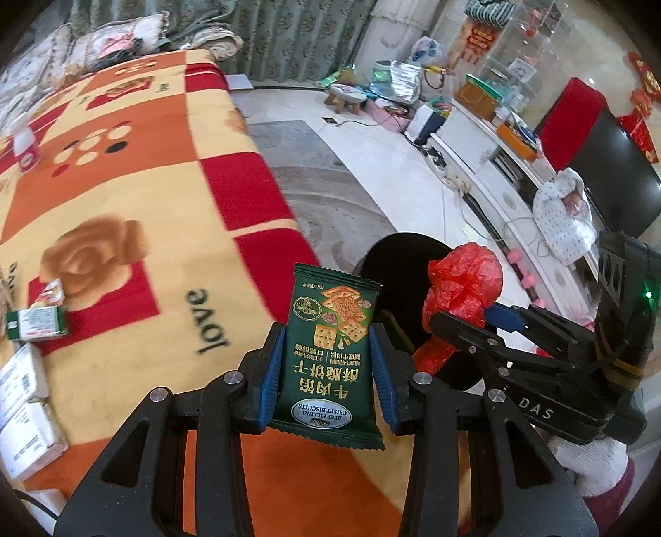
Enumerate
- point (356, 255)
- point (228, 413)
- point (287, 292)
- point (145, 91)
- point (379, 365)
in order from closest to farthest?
point (228, 413) → point (379, 365) → point (287, 292) → point (145, 91) → point (356, 255)

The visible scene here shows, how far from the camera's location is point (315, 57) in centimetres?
158.8

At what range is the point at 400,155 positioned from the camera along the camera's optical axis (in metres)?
1.41

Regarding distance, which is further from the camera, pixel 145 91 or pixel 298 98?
pixel 298 98

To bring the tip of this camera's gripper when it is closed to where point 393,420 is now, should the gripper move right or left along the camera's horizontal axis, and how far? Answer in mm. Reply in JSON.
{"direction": "right", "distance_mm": 20}

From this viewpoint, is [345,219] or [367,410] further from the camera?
[345,219]

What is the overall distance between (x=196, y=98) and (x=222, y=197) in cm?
28.5

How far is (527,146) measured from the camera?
926 mm

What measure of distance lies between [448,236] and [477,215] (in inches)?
16.37

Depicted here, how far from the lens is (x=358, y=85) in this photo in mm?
1591

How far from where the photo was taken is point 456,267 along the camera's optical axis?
0.535ft

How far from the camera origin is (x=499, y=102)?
101.6cm

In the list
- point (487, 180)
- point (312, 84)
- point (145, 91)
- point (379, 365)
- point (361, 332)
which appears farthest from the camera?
point (312, 84)

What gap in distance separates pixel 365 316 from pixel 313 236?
76.8 centimetres

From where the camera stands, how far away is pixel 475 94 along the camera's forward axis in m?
1.04

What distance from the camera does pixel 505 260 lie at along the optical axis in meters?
1.20

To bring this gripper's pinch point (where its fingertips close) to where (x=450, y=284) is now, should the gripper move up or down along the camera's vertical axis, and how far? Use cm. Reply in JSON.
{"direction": "up", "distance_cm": 2.5}

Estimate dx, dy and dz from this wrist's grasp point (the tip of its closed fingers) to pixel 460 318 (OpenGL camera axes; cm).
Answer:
(8.3, 0.5, -1.0)

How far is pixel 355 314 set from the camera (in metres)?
0.12

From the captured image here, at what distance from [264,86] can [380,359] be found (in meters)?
2.10

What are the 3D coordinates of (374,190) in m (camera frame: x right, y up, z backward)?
(0.215, 0.365, -1.121)

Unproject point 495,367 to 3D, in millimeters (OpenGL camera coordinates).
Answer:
(86, -50, -103)

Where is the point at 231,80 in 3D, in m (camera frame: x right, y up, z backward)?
(-0.543, 1.072, -1.068)

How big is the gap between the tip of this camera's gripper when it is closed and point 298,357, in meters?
0.03

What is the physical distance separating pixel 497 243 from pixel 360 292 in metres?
1.50

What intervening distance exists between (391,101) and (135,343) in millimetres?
2009

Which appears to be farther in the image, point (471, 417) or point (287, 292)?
point (287, 292)
